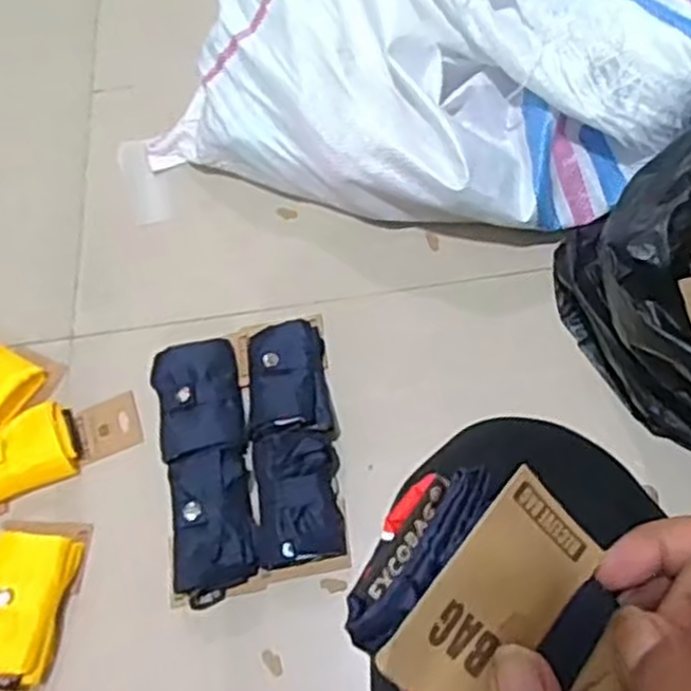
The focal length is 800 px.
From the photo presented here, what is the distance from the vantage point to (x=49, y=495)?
680 millimetres

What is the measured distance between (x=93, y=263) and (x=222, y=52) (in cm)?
22.0

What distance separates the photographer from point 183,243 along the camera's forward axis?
2.467 ft

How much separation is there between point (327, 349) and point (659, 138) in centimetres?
32.5

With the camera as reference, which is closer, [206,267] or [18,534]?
[18,534]

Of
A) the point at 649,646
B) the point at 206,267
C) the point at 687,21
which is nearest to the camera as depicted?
the point at 649,646

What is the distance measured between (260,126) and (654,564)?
520 millimetres

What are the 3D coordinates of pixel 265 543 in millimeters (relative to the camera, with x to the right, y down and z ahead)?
(-54, 143, 617)

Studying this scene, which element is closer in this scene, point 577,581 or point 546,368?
point 577,581

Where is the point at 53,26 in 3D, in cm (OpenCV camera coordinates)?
(-30.0, -33.6, 87.5)

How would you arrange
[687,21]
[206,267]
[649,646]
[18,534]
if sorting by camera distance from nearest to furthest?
1. [649,646]
2. [687,21]
3. [18,534]
4. [206,267]

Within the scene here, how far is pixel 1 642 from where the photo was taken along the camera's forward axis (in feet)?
2.01

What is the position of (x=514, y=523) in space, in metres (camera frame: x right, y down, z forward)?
(0.052, 0.054, 0.246)

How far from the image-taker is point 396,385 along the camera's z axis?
26.24 inches

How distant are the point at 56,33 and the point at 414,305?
498 mm

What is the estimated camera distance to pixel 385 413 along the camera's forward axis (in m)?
0.66

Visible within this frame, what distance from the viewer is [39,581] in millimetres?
630

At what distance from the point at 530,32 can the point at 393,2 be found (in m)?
0.12

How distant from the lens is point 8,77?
0.86 metres

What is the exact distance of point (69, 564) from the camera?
0.64 m

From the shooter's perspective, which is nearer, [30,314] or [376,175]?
[376,175]

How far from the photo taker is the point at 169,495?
64.5cm

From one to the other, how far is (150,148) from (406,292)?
285mm
